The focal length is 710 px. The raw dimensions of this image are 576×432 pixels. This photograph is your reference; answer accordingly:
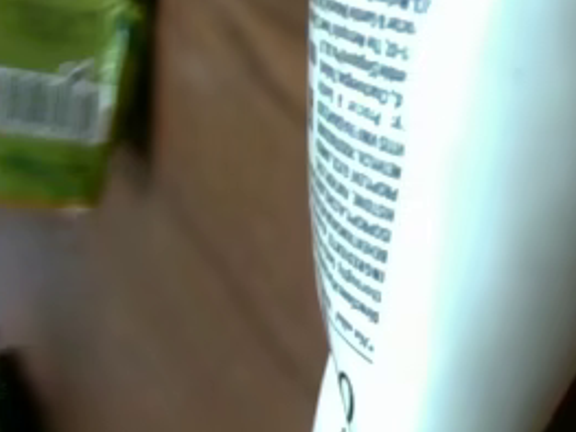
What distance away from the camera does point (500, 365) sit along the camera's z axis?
0.066 m

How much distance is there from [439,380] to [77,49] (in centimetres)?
19.9

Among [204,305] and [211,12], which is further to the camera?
[204,305]

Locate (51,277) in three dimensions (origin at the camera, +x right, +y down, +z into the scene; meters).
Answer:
(-0.128, 0.035, 0.424)

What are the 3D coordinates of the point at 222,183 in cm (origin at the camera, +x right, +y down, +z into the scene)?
(-1.8, -0.9, 21.4)

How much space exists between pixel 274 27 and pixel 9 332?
0.466m

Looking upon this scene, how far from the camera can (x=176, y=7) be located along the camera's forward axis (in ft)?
0.745

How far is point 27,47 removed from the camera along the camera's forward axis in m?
0.234

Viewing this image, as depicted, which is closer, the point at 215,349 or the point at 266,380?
the point at 266,380

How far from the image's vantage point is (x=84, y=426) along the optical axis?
408mm

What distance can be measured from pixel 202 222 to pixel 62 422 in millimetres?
276

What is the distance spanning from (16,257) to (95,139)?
28.8 cm

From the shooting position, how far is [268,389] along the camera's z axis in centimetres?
20.2

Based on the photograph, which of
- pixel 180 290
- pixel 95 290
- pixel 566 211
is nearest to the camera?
pixel 566 211

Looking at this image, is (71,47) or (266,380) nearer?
(266,380)

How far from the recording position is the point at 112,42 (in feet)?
0.783

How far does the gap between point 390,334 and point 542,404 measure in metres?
0.017

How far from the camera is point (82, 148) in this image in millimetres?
249

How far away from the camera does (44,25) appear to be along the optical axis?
232 millimetres

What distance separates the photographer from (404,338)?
0.228 feet

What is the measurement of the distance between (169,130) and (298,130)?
8.2cm

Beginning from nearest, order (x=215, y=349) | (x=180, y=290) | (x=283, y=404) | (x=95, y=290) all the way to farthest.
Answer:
(x=283, y=404) → (x=215, y=349) → (x=180, y=290) → (x=95, y=290)

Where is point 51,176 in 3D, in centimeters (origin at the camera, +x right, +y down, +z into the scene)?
(-7.4, -1.2, 24.8)
